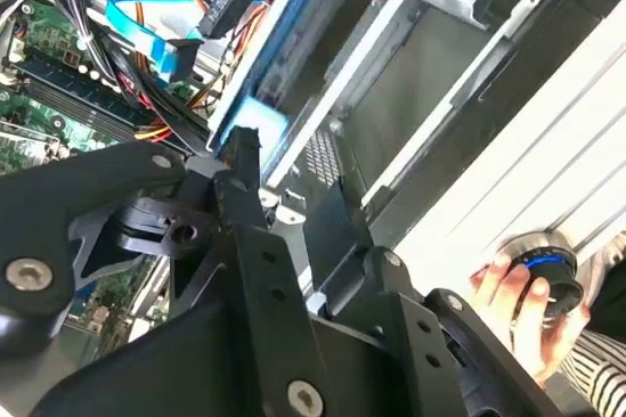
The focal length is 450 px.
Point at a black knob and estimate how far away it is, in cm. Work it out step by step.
Position in the image: (543, 270)
Edge pixels: (524, 234), (576, 305)
Size in pixels = sqrt((576 - 524)^2 + (305 - 234)^2) = 88 px
Physical size ≈ 7.5 cm
Depth = focal length * physical size / size in pixels = 450 * 7.5 / 88 = 38.4 cm
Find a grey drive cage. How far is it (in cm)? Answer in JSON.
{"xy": [432, 52], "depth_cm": 26.2}
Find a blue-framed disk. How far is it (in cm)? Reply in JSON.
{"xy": [287, 25], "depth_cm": 19.0}
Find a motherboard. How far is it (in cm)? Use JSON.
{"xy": [68, 59], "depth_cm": 32.6}
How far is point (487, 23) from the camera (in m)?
0.169
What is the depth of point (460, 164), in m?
0.192
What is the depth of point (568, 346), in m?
0.427
